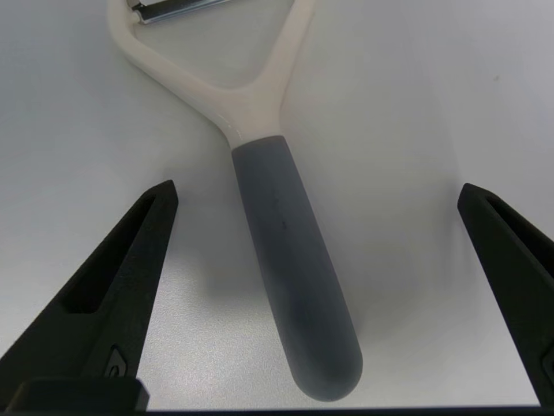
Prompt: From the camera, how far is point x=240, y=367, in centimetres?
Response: I'd say 13.3 centimetres.

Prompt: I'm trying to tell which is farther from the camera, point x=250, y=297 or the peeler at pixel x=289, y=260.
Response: My answer is point x=250, y=297.

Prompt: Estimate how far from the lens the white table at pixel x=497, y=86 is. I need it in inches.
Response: Its depth is about 5.1 inches.

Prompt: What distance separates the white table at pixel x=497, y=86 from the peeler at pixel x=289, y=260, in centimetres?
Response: It's about 9.7 centimetres.

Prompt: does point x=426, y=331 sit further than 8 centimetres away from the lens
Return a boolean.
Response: True

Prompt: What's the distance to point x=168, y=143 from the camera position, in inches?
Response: Looks like 5.0 inches.

